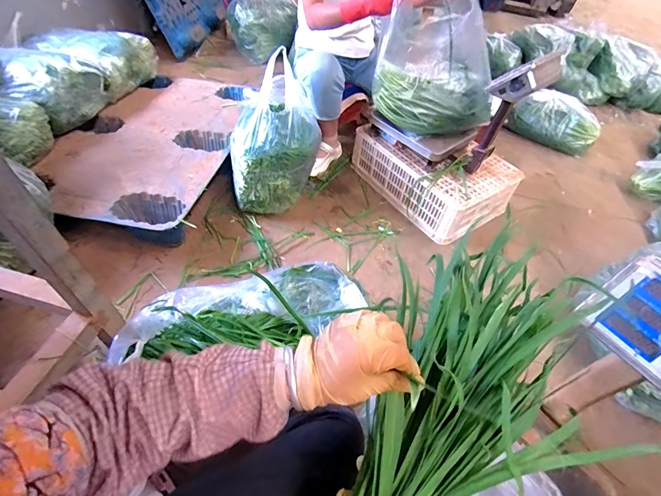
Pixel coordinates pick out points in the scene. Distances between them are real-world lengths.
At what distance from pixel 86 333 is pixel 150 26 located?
227.8 cm

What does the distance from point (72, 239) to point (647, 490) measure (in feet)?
5.627

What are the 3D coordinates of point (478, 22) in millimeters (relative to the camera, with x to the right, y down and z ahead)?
(483, -738, 1119)

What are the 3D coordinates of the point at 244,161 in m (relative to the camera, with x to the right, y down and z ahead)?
(-0.278, -0.278, 1.099)

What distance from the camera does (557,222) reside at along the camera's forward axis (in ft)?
4.497

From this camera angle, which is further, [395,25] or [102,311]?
[395,25]

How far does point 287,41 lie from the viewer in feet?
6.907

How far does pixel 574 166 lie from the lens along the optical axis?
1632 millimetres

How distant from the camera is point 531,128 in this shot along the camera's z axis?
1.713 m

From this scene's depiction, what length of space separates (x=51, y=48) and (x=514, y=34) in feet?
7.497

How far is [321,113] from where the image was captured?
1225 millimetres

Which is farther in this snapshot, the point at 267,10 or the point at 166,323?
the point at 267,10

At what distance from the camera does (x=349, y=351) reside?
0.966ft

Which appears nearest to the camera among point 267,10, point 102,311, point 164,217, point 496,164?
point 102,311

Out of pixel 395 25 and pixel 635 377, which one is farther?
pixel 395 25

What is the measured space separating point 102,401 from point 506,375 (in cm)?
35.8

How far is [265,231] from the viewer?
1219mm

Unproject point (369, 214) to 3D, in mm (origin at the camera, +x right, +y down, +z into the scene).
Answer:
(149, -128, 1318)

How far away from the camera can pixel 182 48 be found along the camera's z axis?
2.064 m

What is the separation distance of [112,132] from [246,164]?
26.18 inches

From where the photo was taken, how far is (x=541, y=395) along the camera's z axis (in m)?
0.333

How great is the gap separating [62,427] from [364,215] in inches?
44.86

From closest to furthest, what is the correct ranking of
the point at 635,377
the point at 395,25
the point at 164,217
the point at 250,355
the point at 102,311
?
1. the point at 250,355
2. the point at 635,377
3. the point at 102,311
4. the point at 395,25
5. the point at 164,217
